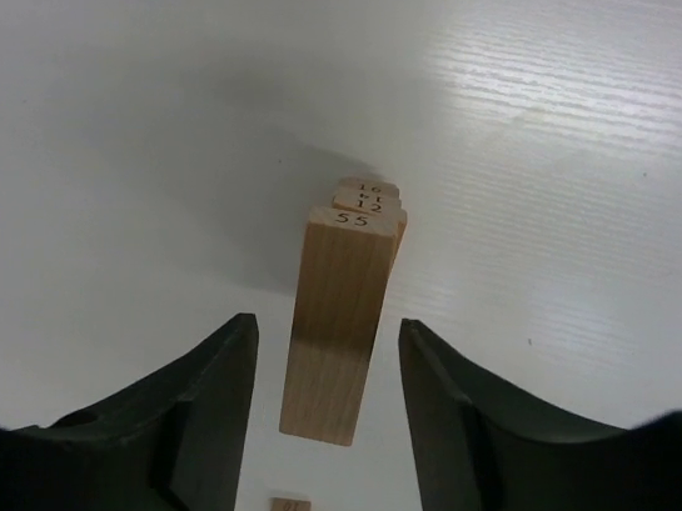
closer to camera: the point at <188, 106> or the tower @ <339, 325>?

the tower @ <339, 325>

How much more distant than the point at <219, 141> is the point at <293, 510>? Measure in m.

0.081 m

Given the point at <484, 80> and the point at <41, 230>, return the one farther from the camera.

the point at <41, 230>

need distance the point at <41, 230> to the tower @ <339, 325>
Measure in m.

0.197 m

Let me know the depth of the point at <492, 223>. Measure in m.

0.228 m

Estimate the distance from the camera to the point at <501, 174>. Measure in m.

0.219 m

